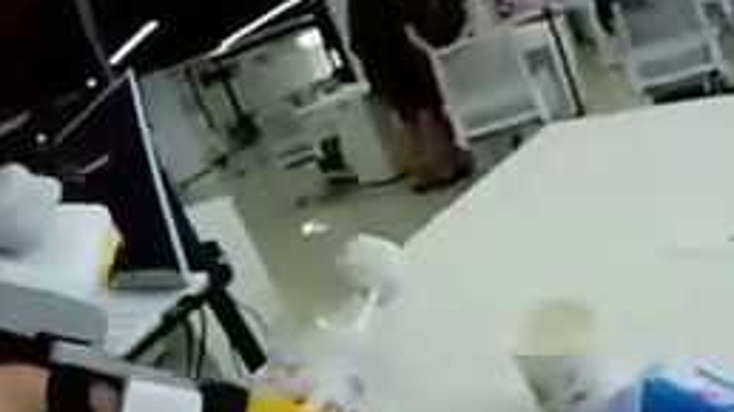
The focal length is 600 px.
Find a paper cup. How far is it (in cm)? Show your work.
Position in the image: (553, 350)
Endpoints: (517, 363), (596, 355)
Apparent span = √((596 - 517)² + (363 - 355)²) = 79 px
Actual span ≈ 5.5 cm
Depth = focal length × actual span / apparent span = 600 × 5.5 / 79 = 41.8 cm
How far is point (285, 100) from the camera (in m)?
5.420
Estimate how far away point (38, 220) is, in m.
0.218
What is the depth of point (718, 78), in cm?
257.9
